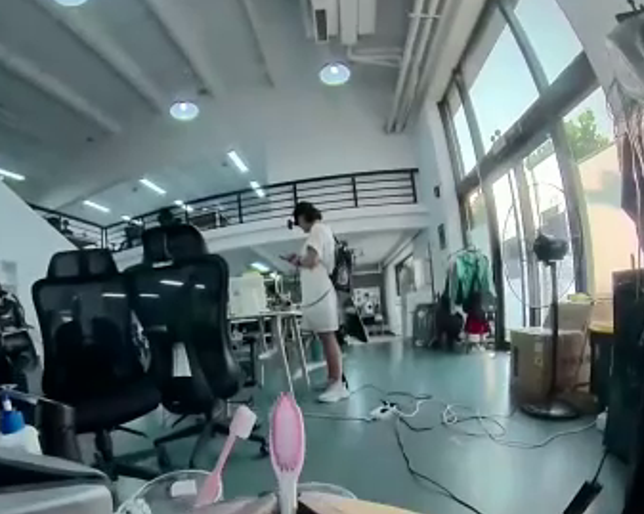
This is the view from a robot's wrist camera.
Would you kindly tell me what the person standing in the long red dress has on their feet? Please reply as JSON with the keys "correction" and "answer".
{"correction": "The person's outfit is white, not red.", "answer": "white shoes"}
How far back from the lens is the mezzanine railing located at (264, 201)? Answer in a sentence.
The mezzanine railing located at (264, 201) lies at roughly 22.0ft from the camera.
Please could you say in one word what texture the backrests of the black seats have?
Mesh
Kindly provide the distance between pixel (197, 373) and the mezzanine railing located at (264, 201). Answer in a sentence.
distance from pixel (197, 373) to the mezzanine railing located at (264, 201) is roughly 19.3ft
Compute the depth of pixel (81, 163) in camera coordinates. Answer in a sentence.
Pixel (81, 163) lies at roughly 21.7ft from the camera.
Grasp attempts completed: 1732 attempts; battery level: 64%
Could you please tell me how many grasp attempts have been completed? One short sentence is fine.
1732 grasp attempts have been completed.
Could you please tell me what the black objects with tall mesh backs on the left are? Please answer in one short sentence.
They are office chairs.
